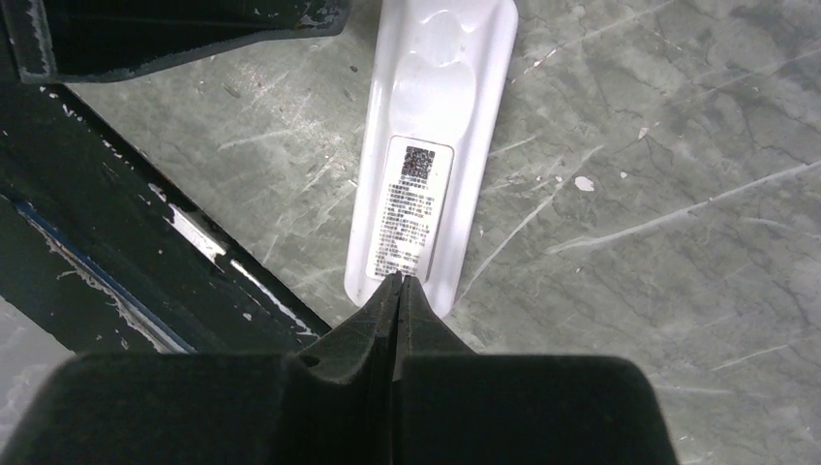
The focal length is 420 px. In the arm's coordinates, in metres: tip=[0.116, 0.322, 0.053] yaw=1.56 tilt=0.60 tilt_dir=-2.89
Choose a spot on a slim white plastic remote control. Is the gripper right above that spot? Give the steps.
Slim white plastic remote control: pixel (445, 38)
Going straight down, the gripper lands at: (410, 267)
Offset right in the picture ≈ 0.011 m
Offset up in the picture ≈ 0.083 m
Picture right, in the arm's axes = (cos(yaw), sin(yaw)) = (cos(1.56), sin(1.56)) = (0.011, 1.000)
Picture up, in the arm's axes = (-sin(yaw), cos(yaw)) = (-1.000, 0.011)
Move = offset right * picture right + offset up * picture up = 0.011 * (0.011, 1.000) + 0.083 * (-1.000, 0.011) = (-0.083, 0.012) m
Goal = tip + move = (0.116, 0.322) + (-0.083, 0.012) = (0.033, 0.334) m
Distance to move = sqrt((-0.083)^2 + 0.012^2) = 0.084 m
Lined up (within 0.02 m)? 0.084 >= 0.02, so no
